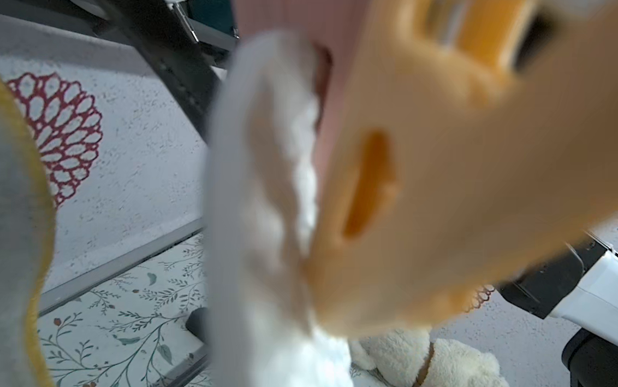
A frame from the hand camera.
The spot at pixel (x=88, y=197) is how far from the camera?
[A] 3927 millimeters
[B] 501 millimeters
[C] 995 millimeters
[D] 1976 millimeters
Answer: [B] 501 millimeters
Depth estimate for the spot at pixel (x=161, y=383), please.
[A] 222 millimeters
[B] 430 millimeters
[C] 832 millimeters
Answer: [B] 430 millimeters
Give me the range from the camera to the spot at pixel (x=70, y=185).
[A] 470 millimeters
[B] 1304 millimeters
[C] 282 millimeters
[D] 783 millimeters
Answer: [A] 470 millimeters
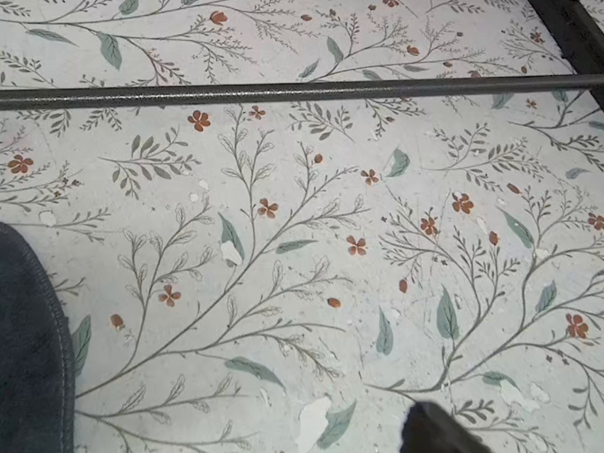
The spot at pixel (x=546, y=327) is how far from the camera?
[A] 342 millimeters
[B] 522 millimeters
Answer: [A] 342 millimeters
Depth estimate for the spot at pixel (x=125, y=376), please.
[A] 513 millimeters
[B] 252 millimeters
[C] 124 millimeters
Answer: [B] 252 millimeters
Give me the range from the camera to the spot at pixel (x=230, y=5).
[A] 382 millimeters
[B] 254 millimeters
Answer: [A] 382 millimeters
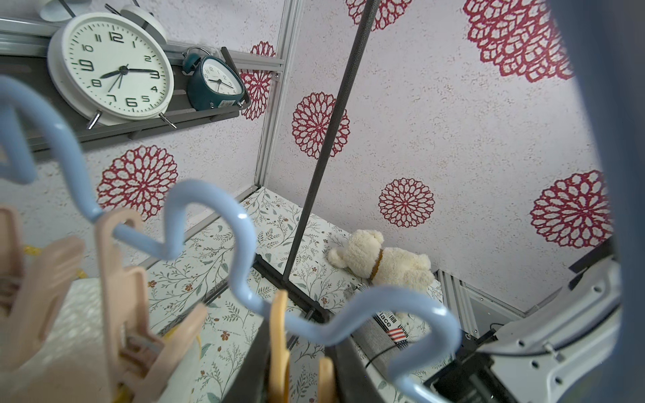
The spot at pixel (x=249, y=148) is how far from the camera?
[A] 1742 millimeters
[B] 384 millimeters
[C] 818 millimeters
Answer: [C] 818 millimeters
Depth estimate for the spot at pixel (x=232, y=336), please.
[A] 1156 millimeters
[B] 715 millimeters
[C] 442 millimeters
[D] 273 millimeters
Answer: [C] 442 millimeters
Give me the range from the camera to the spot at pixel (x=573, y=344).
[A] 119 millimeters
[B] 227 millimeters
Answer: [B] 227 millimeters
